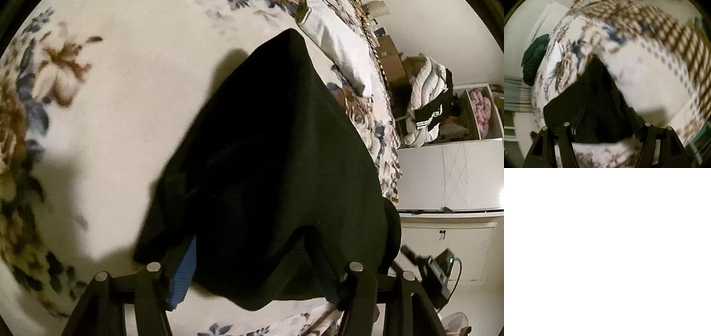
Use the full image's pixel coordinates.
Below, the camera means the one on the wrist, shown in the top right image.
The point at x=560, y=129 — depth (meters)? Close to 0.062 m.
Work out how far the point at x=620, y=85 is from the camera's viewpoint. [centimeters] Approximately 20.9 cm.
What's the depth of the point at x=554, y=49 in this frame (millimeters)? Approximately 426 mm.
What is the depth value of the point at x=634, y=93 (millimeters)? Looks like 187 mm.
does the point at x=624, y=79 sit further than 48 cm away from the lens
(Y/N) N.
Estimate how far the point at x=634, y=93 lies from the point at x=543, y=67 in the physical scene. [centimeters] Looks like 97.3 cm.
